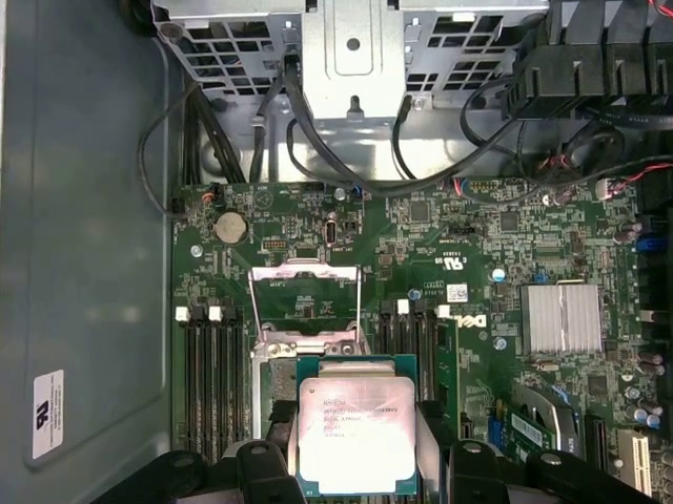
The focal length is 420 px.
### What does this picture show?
A gripper holds a processor above a green Dell motherboard inside a metal computer case with memory slots, cables and a silver heatsink.

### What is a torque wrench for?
A torque wrench tightens a bolt or nut to a set torque.

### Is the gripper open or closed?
Closed around a processor

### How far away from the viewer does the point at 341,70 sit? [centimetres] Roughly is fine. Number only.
19

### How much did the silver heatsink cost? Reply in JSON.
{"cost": null, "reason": "The photo can't show what it cost."}

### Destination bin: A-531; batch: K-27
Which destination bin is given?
The destination bin is A-531.

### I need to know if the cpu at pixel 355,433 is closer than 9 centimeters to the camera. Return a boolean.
false

